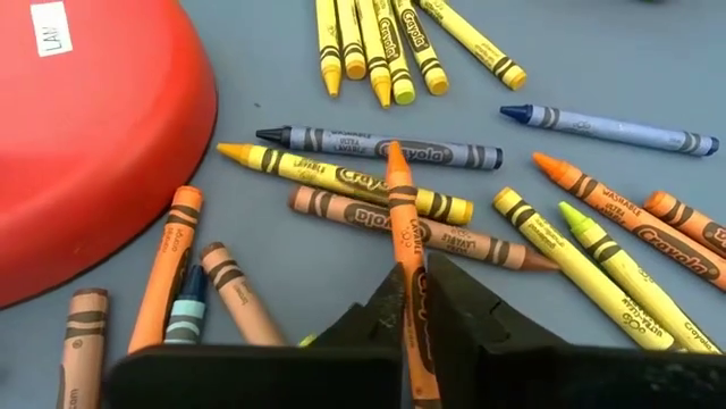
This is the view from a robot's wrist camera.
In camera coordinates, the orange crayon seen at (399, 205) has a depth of eleven centimetres.
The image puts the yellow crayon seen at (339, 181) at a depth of thirteen centimetres.
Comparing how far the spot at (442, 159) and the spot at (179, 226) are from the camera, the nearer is the spot at (179, 226).
